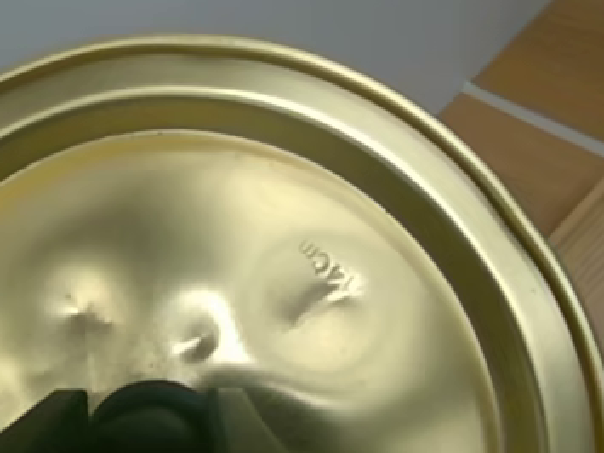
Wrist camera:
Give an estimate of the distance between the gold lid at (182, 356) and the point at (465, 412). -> About 6.3 cm.
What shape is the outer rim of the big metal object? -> Its outer rim is round.
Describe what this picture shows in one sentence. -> A dented, gold-coloured round metal lid or pan fills most of the view, with a grey surface and brown wood behind it and a dark gripper part at the bottom edge.
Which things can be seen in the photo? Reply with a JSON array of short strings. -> ["gold metal lid", "grey surface", "brown wooden surface", "pale strip", "dark gripper part"]
